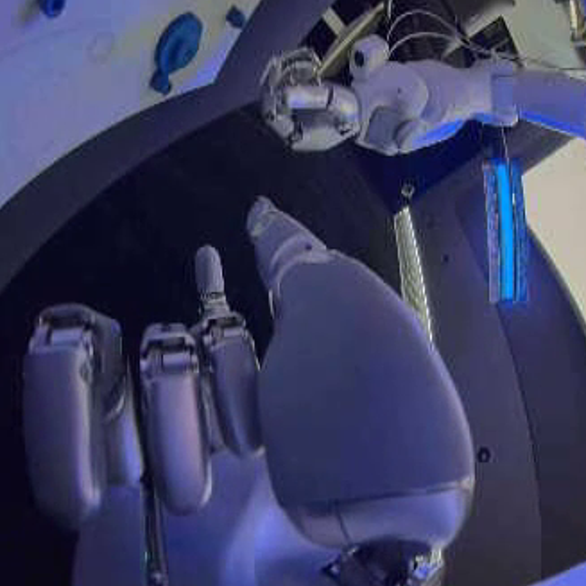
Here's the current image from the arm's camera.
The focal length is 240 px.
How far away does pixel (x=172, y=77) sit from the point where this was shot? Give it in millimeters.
237 mm

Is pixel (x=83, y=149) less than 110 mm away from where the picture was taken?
No

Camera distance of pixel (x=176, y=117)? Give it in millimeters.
333 mm

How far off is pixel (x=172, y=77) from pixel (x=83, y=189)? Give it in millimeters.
159 mm

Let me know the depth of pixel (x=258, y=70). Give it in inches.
19.3 in

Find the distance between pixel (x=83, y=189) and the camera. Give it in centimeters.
22.1 cm

